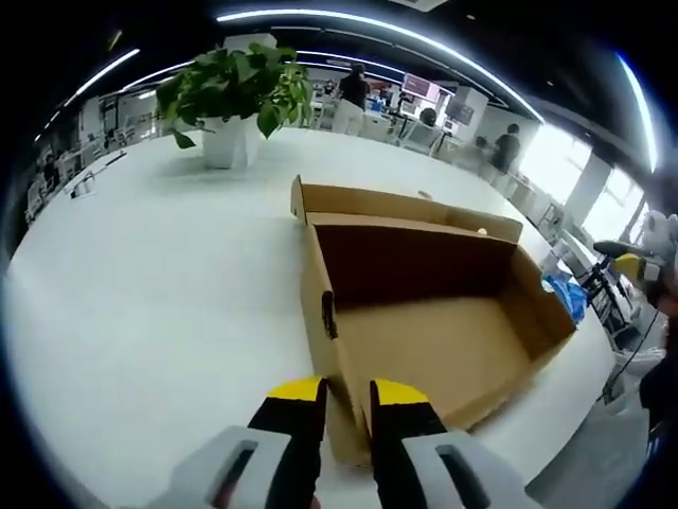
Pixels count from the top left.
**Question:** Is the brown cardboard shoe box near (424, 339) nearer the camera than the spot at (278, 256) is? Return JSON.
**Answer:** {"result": true}

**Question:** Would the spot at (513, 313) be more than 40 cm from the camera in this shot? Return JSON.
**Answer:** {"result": false}

